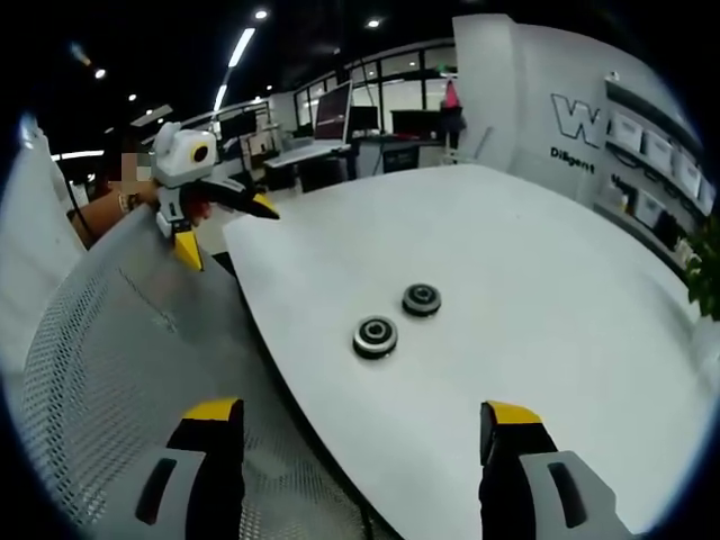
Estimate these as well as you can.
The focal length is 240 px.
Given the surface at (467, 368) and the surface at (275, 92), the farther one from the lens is the surface at (275, 92).
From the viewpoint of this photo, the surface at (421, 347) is 23 centimetres away.
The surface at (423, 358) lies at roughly 22 centimetres from the camera.
